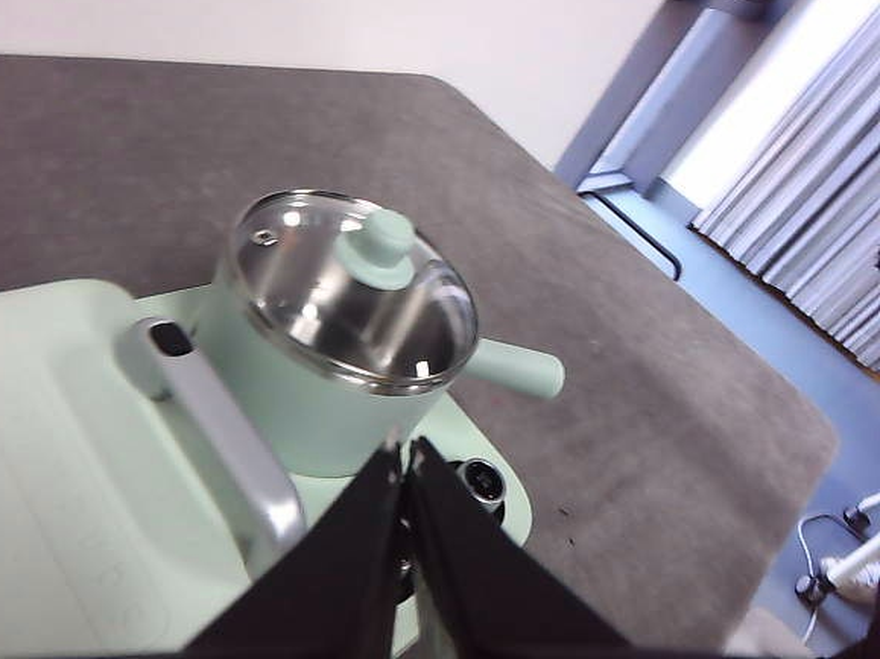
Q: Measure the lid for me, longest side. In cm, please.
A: The object referred to as the lid is roughly 15 cm long.
